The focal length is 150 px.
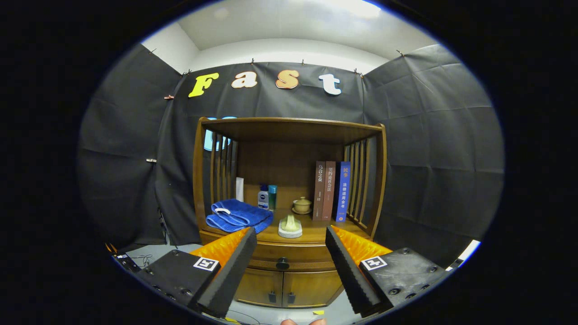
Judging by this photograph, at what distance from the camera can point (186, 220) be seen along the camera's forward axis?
100.6 cm

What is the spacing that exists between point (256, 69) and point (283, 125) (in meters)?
1.168

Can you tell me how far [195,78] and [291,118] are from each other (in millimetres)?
1524

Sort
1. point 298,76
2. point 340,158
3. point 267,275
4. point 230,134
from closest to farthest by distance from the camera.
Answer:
point 267,275 < point 230,134 < point 340,158 < point 298,76

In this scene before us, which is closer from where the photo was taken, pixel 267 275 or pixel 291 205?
pixel 267 275

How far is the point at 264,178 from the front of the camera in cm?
72.8

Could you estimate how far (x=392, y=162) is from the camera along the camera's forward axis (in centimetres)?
86.9

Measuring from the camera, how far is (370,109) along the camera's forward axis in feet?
3.553

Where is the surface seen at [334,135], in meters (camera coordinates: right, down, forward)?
(0.153, -0.138, 0.518)

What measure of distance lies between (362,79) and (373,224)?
5.070ft

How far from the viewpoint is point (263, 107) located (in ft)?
3.499

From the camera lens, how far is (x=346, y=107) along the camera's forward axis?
44.05 inches

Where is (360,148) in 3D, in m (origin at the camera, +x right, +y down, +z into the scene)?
(0.264, -0.090, 0.530)

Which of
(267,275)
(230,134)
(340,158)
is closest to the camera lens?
(267,275)

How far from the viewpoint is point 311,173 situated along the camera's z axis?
0.723m

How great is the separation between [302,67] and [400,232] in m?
1.790

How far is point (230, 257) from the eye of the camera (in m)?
0.079

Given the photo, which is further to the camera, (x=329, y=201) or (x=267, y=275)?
(x=329, y=201)

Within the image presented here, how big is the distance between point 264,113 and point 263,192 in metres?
0.735

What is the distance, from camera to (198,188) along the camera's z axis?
14.90 inches

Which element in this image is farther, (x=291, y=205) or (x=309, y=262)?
(x=291, y=205)

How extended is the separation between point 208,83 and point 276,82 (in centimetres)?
67.8

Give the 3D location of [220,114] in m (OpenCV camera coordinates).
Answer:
(-0.594, -0.503, 1.035)
